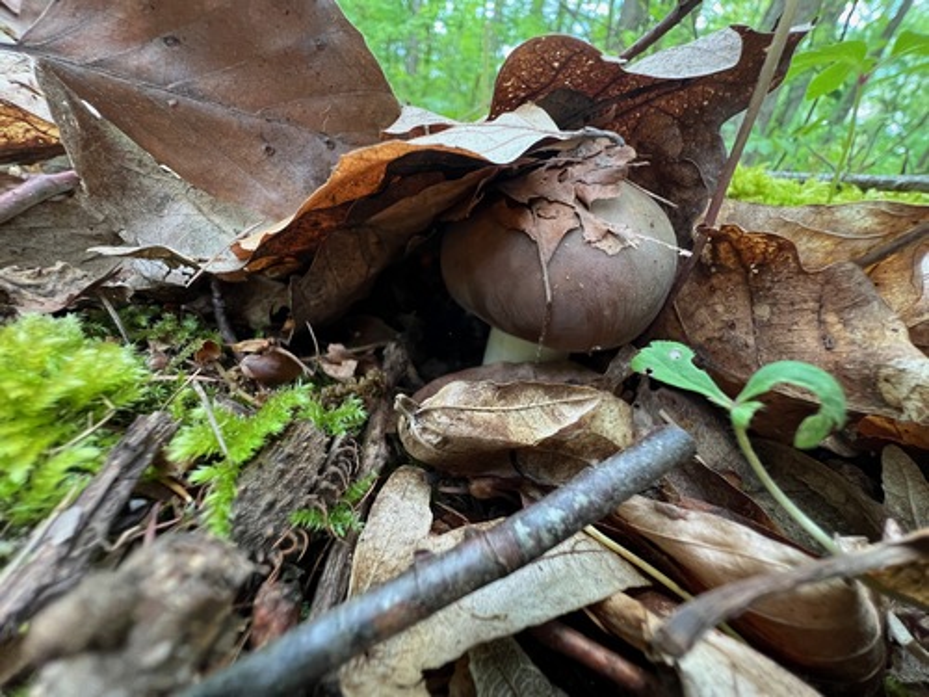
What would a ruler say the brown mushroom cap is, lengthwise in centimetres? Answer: 4.7 cm
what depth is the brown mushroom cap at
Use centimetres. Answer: 13.2 cm
